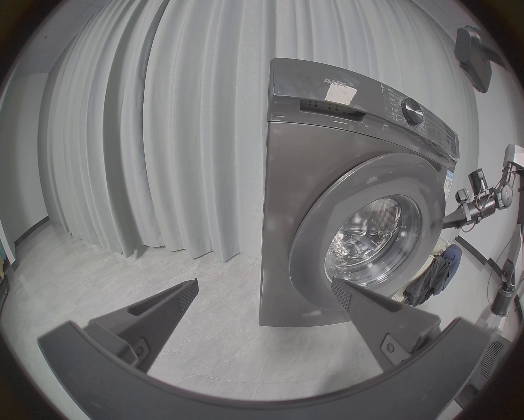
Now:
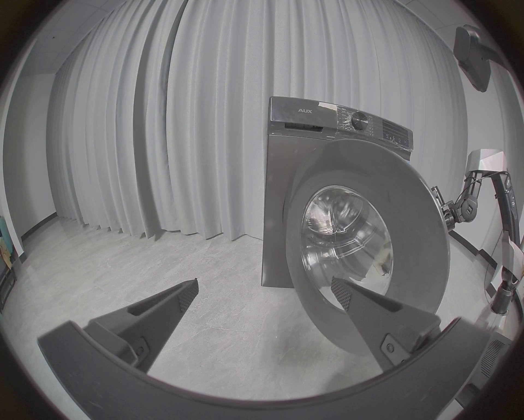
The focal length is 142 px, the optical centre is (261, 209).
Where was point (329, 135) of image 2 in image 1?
[372, 128]
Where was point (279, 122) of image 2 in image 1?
[290, 98]
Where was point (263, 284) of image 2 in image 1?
[260, 323]
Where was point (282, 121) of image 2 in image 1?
[295, 96]
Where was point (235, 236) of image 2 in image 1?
[228, 257]
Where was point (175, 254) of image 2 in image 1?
[158, 276]
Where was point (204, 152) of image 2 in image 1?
[187, 153]
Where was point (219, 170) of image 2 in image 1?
[205, 176]
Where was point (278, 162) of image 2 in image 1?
[286, 172]
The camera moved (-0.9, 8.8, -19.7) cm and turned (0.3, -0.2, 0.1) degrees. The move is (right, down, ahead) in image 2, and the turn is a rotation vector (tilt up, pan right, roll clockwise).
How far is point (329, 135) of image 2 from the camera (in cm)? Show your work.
In image 1: (372, 128)
Lens distortion: too large to triangulate
Depth ≈ 39.4 cm
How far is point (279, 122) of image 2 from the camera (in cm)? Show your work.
In image 1: (290, 98)
Lens distortion: too large to triangulate
Depth ≈ 38.7 cm
